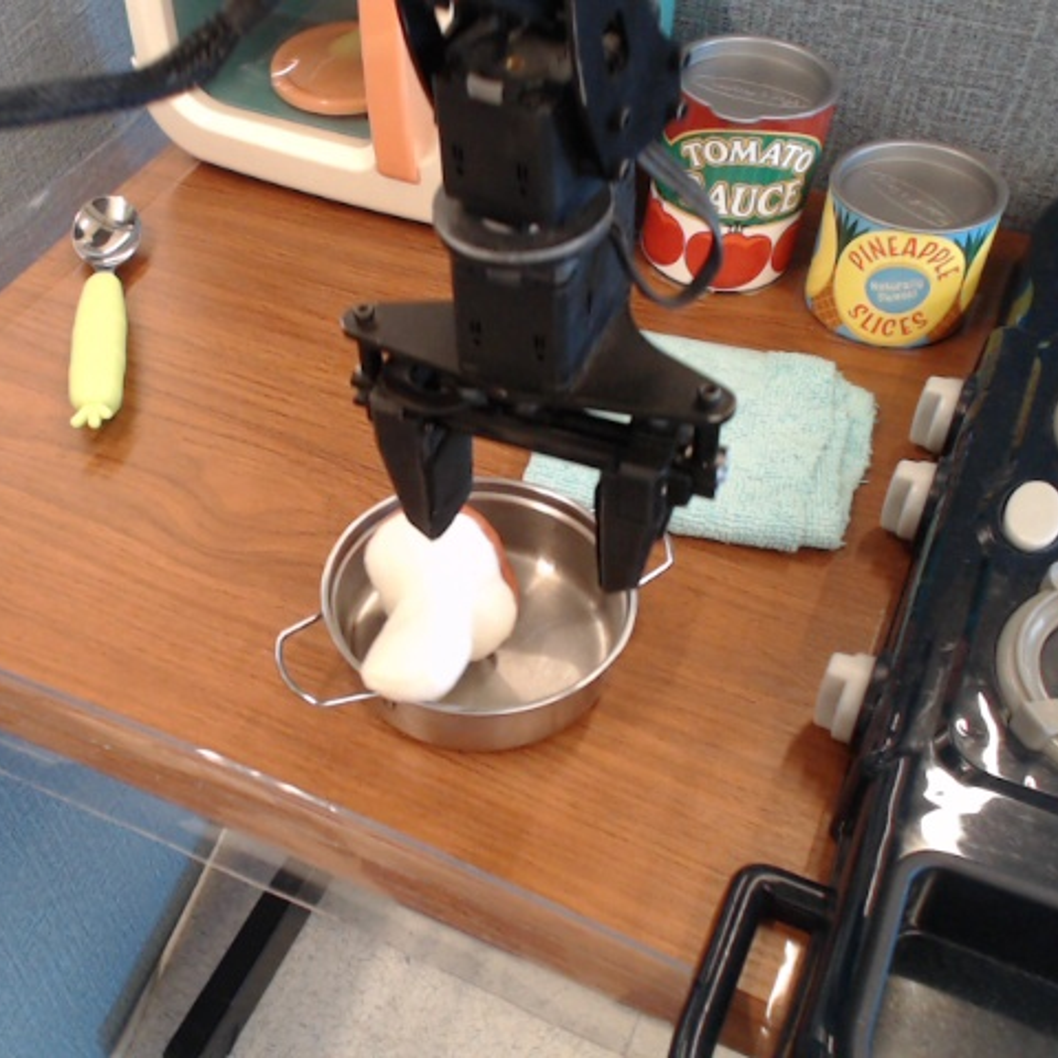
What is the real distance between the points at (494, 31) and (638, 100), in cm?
3.3
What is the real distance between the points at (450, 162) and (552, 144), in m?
0.03
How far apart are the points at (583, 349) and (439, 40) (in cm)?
7.9
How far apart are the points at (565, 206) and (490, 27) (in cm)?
4.0
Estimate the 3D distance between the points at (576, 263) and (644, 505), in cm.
6.3
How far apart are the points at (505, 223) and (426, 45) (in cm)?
4.0
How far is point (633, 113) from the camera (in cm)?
27.4
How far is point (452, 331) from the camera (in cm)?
33.7
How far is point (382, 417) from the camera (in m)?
0.35
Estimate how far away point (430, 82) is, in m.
0.28
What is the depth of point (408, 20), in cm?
26.8
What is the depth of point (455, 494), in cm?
38.3
